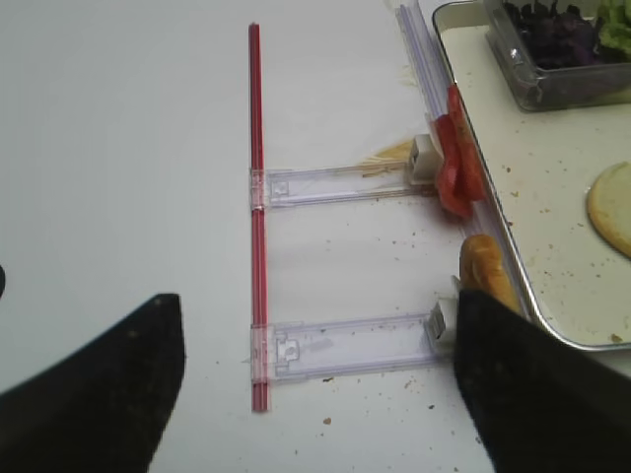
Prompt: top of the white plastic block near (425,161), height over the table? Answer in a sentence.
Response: Its top is 4.6 cm up.

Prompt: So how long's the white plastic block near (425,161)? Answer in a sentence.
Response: That's around 4.0 cm.

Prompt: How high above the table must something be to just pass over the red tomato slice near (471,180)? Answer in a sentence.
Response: It reaches 6.4 cm.

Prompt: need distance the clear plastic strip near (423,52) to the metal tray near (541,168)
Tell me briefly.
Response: Best guess: 17.2 cm.

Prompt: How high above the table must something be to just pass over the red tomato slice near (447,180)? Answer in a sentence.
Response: It reaches 5.2 cm.

